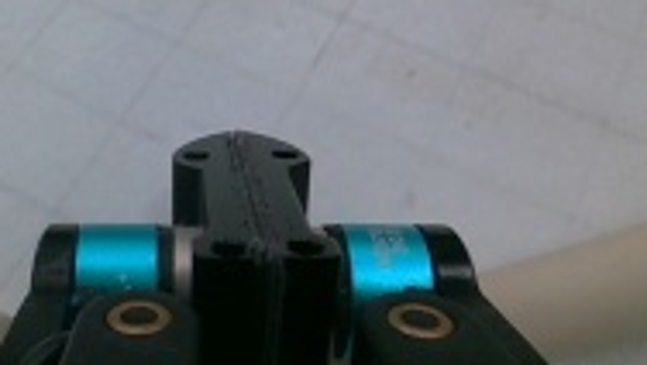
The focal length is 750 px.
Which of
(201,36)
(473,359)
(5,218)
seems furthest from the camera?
(201,36)

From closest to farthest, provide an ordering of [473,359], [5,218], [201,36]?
1. [473,359]
2. [5,218]
3. [201,36]

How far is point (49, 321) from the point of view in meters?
0.069

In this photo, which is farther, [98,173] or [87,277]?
[98,173]

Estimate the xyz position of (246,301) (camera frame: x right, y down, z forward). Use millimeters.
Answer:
(-8, 11, 73)

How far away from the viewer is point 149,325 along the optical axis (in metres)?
0.064

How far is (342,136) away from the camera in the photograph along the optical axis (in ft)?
0.422

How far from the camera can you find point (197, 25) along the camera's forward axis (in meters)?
0.136

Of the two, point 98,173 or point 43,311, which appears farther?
point 98,173

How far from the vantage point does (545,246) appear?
124mm

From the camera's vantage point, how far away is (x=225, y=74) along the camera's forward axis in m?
0.132

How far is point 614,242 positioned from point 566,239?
1.2 cm

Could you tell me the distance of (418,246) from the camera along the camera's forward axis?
0.080 m

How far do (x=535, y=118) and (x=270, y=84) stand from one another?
0.045 meters

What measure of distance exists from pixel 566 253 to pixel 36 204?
3.13 inches

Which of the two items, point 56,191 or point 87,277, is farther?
point 56,191

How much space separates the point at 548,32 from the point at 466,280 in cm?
7.9

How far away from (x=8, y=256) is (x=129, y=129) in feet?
0.097

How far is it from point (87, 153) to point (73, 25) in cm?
2.8

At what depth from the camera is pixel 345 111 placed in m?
0.131

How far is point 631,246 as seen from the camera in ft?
0.359

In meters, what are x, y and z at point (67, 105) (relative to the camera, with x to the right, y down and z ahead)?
(-0.044, -0.013, 0.124)

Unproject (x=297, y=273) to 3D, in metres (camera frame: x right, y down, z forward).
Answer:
(-0.003, 0.009, 0.073)
